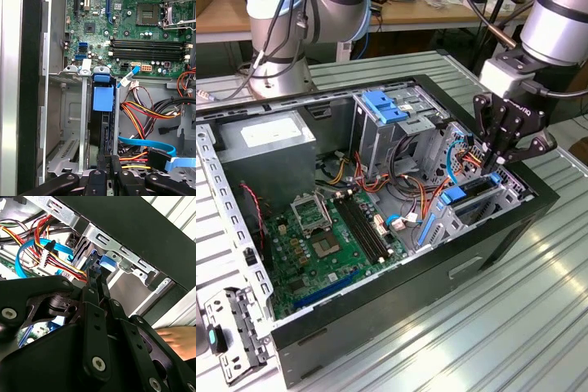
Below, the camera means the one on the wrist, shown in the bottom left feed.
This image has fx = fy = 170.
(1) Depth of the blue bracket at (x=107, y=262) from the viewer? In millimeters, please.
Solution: The blue bracket at (x=107, y=262) has a depth from the camera of 163mm.
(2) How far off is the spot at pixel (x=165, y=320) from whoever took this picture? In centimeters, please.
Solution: The estimated depth of the spot at pixel (x=165, y=320) from the camera is 43.3cm.
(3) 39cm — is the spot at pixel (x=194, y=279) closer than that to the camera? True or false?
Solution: True.
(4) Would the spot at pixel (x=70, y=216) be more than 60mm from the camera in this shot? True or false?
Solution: True.
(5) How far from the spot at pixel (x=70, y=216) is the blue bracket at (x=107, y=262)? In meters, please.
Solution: Taking depth into account, the blue bracket at (x=107, y=262) and the spot at pixel (x=70, y=216) are 0.054m apart.
